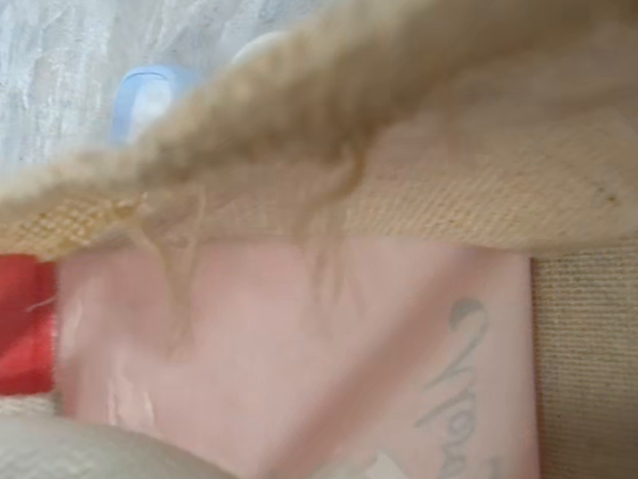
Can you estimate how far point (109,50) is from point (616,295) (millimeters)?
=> approx. 417 mm
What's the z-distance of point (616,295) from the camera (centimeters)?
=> approx. 26.4 cm
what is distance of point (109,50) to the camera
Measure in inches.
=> approx. 20.0 in
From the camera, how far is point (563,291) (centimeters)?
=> approx. 27.5 cm
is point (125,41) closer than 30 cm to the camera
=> nope
